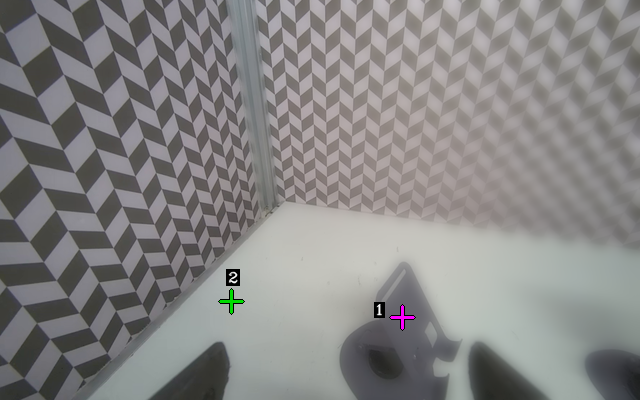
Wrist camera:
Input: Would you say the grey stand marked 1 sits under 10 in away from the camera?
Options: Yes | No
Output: Yes
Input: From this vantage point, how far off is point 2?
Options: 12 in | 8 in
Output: 12 in
